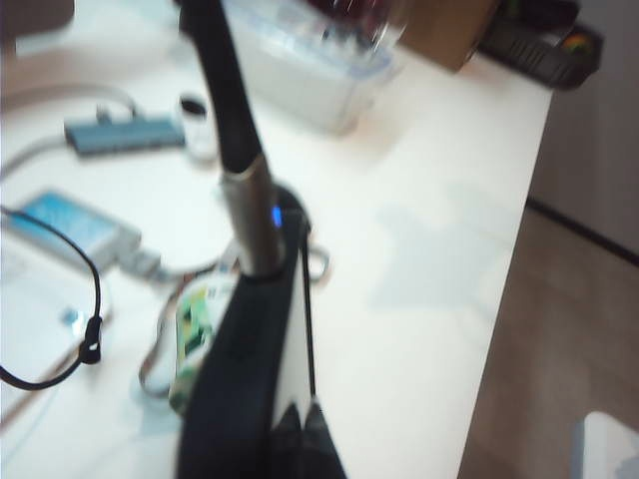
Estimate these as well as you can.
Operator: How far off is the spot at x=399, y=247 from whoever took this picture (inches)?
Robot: 22.4 in
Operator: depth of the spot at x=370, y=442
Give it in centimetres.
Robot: 37.6 cm
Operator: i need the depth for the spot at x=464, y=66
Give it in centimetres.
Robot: 117.9 cm
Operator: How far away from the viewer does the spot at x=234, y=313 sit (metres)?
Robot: 0.074 m
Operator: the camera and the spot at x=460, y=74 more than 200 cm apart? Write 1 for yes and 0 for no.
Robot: 0
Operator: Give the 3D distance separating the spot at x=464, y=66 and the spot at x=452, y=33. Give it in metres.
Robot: 0.147 m
